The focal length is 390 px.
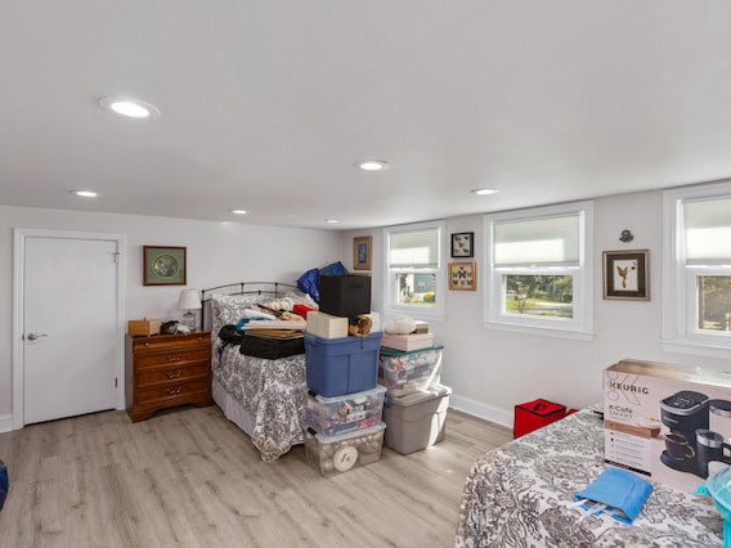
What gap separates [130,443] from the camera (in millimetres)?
3379

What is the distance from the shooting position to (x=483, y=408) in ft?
13.4

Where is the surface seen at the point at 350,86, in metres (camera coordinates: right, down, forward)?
(-0.05, -0.61, 1.28)

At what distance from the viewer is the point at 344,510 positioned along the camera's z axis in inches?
98.4

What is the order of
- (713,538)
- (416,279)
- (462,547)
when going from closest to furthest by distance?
1. (713,538)
2. (462,547)
3. (416,279)

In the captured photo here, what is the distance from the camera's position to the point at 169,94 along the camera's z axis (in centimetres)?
132

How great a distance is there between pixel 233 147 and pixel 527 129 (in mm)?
1354

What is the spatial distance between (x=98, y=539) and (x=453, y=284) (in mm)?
3560

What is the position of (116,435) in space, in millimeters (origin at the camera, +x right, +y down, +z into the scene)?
(-2282, 1478, 3530)

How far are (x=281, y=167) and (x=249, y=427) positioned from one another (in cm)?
238

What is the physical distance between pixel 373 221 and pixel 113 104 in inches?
134

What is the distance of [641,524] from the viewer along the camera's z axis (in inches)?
40.5

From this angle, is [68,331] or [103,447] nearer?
[103,447]

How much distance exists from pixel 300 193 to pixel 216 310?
2.09 m

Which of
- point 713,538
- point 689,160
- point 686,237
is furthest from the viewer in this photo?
point 686,237

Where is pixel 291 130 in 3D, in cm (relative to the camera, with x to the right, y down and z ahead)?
(-32, -62, 169)

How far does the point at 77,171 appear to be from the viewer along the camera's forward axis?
2.35m

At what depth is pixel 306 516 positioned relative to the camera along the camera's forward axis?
2425 millimetres

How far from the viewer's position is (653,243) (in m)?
2.95

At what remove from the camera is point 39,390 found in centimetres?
377

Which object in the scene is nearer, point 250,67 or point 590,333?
point 250,67

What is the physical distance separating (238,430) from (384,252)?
2.72 metres

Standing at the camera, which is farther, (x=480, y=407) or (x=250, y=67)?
(x=480, y=407)
